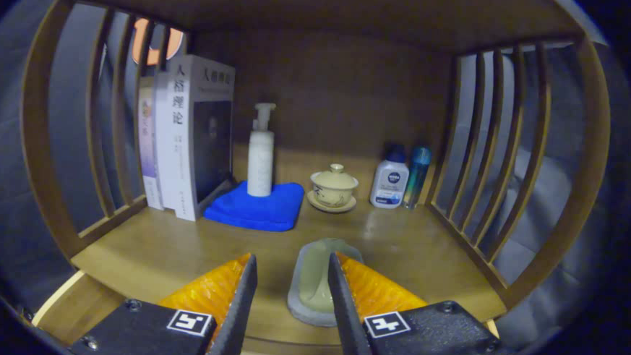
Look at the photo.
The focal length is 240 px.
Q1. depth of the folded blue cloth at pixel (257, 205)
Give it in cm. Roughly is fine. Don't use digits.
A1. Thirty-seven centimetres.

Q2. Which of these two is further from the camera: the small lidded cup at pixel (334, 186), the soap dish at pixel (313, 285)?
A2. The small lidded cup.

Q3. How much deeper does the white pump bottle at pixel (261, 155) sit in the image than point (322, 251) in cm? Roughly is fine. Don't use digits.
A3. Nineteen centimetres.

